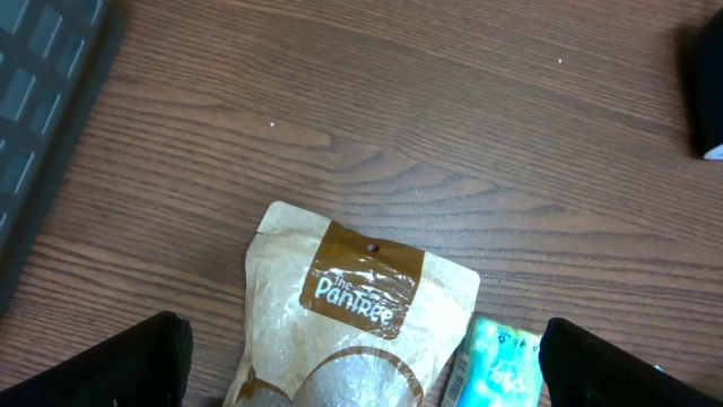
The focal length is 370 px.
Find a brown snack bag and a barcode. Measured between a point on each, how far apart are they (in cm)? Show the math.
Brown snack bag: at (359, 303), depth ≈ 23.4 cm
Barcode: at (455, 386), depth ≈ 23.8 cm
Difference across the image ≈ 8.4 cm
Depth difference = 23.8 − 23.4 = 0.4 cm
Distance = √(difference across the image² + depth difference²) = √(8.4² + 0.4²) = 8.4 cm
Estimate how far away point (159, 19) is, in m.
0.277
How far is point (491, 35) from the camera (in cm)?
30.2
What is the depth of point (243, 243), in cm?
25.5
